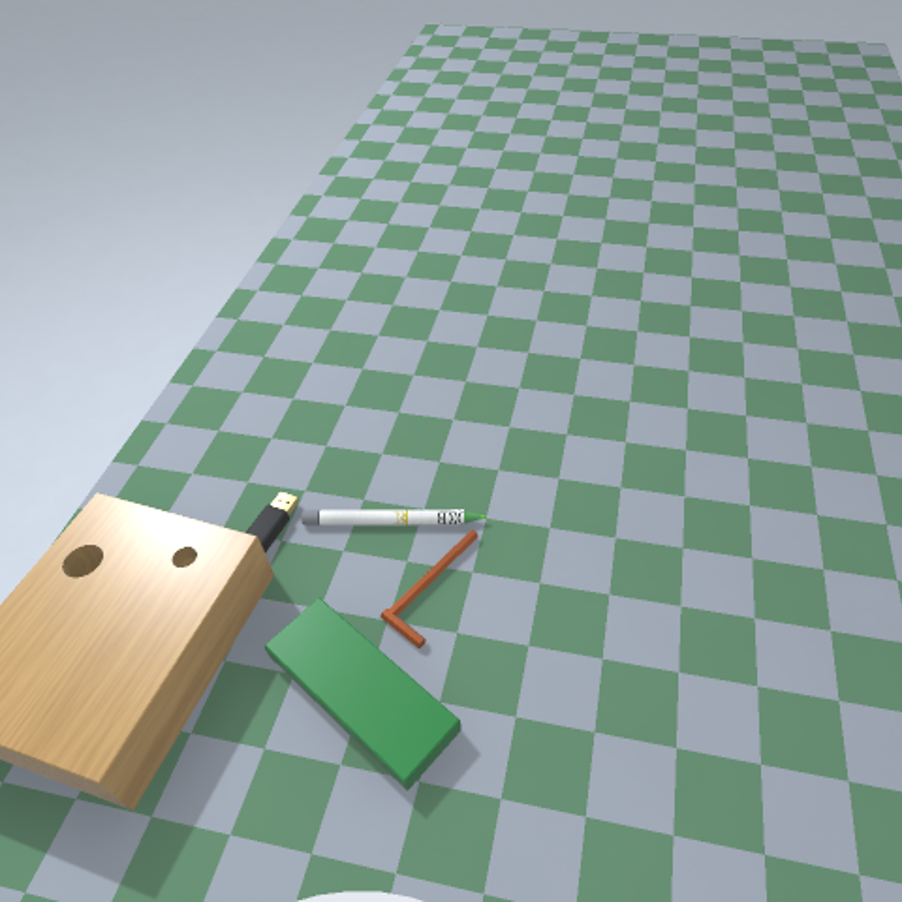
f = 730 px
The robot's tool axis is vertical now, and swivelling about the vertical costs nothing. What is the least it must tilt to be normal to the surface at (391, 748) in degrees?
Around 1°.
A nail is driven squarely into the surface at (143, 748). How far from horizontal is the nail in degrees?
Around 0°.
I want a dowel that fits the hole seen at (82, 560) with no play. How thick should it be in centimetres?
Around 2 centimeters.
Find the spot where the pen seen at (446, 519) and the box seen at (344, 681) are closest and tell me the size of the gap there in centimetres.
Around 5 centimeters.
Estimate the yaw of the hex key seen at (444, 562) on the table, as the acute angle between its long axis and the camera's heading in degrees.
Around 46°.
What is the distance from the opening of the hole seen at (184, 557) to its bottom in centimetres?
Around 1 centimeter.
